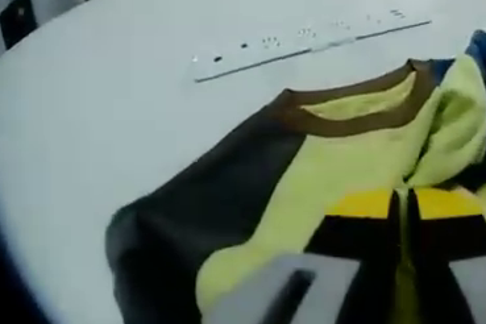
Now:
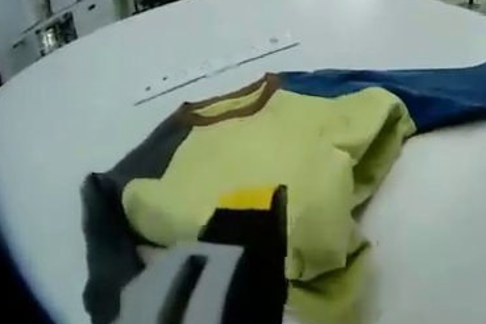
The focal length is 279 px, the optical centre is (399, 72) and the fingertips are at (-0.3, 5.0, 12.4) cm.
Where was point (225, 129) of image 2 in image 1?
[368, 147]
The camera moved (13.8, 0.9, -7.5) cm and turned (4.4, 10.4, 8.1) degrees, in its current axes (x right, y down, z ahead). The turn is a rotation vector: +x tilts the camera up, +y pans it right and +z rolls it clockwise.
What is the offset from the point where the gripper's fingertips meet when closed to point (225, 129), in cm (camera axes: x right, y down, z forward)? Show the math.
In image 1: (368, 147)
Lens distortion: too large to triangulate
Depth ≈ 24.7 cm
Right of the camera ≈ -18.3 cm
Down from the camera ≈ 6.0 cm
Offset = (right, down, depth) − fingertips = (-18.3, 6.0, 24.7) − (-0.3, 5.0, 12.4) = (-18.0, 1.0, 12.3) cm
Between the fingers? no
